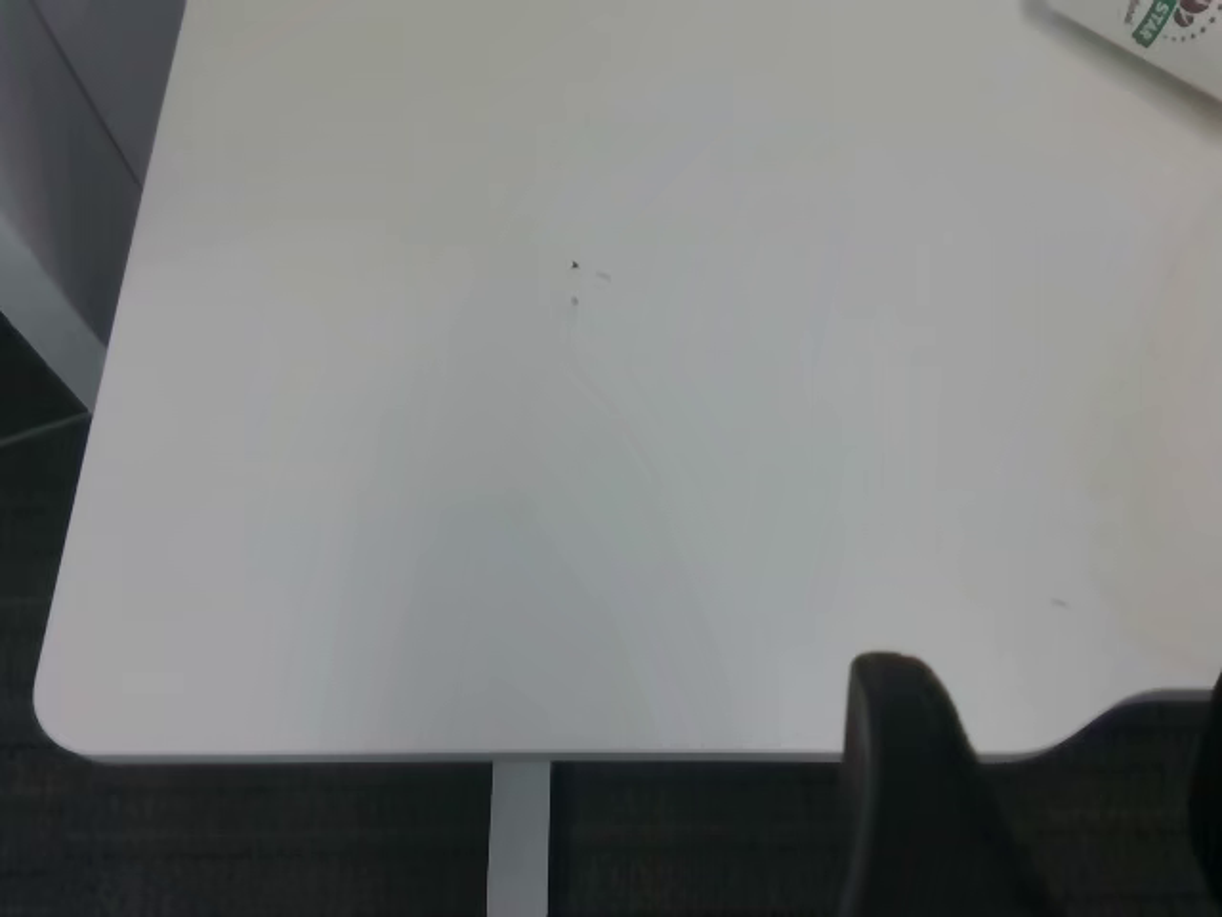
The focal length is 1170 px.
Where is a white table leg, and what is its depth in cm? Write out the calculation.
Location: (520, 849)
Opposite edges: (489, 839), (548, 839)
Apparent span = 548 − 489 = 59 px
Physical span ≈ 6.4 cm
Distance from the camera = focal length × physical span / apparent span = 1170 × 6.4 / 59 = 126.9 cm
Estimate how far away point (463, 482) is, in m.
0.53
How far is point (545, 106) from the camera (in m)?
0.62
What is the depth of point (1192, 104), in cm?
60.9
